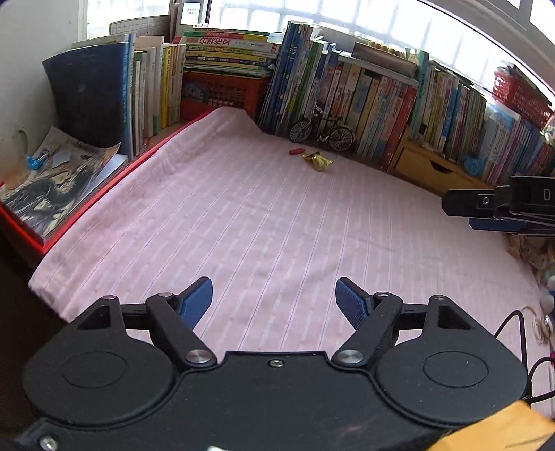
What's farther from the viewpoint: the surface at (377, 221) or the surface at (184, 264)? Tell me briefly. Looks like the surface at (377, 221).
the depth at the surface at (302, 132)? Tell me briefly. The surface at (302, 132) sits about 627 millimeters away.
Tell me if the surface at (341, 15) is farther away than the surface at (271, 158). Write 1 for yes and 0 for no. 1
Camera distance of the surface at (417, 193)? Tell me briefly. Around 585 millimeters.
